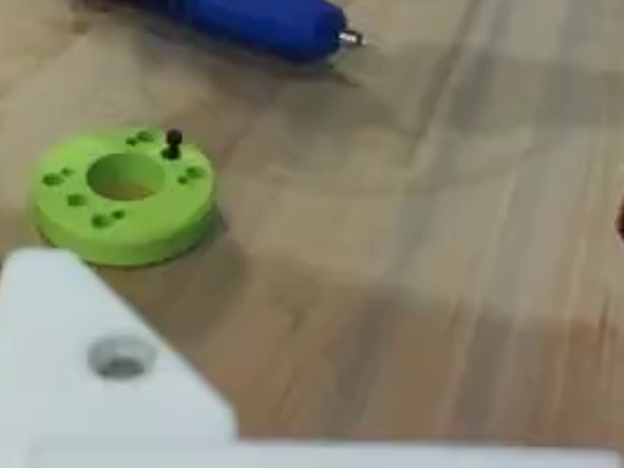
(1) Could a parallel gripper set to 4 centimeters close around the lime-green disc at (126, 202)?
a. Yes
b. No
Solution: b.
